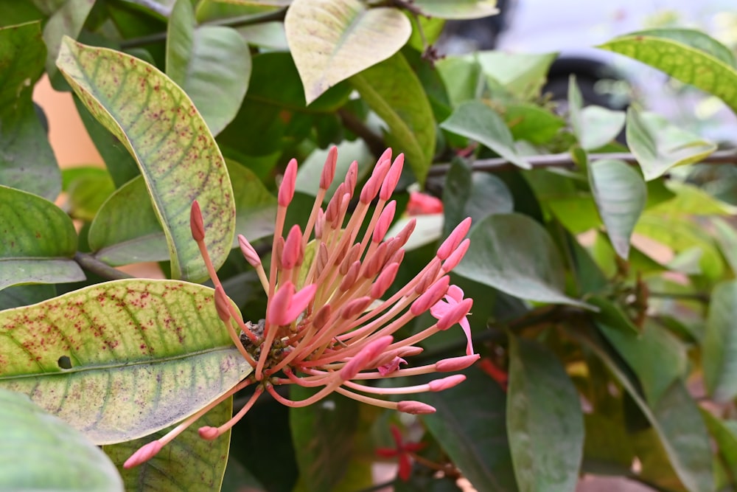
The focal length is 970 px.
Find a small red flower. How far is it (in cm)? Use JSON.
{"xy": [401, 453], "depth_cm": 41.4}
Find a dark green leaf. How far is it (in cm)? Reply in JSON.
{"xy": [516, 260], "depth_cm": 37.9}
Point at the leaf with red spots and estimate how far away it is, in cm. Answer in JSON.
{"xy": [158, 148], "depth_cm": 29.2}
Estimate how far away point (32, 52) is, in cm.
33.2
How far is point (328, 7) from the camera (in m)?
0.339
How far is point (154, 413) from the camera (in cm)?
26.0
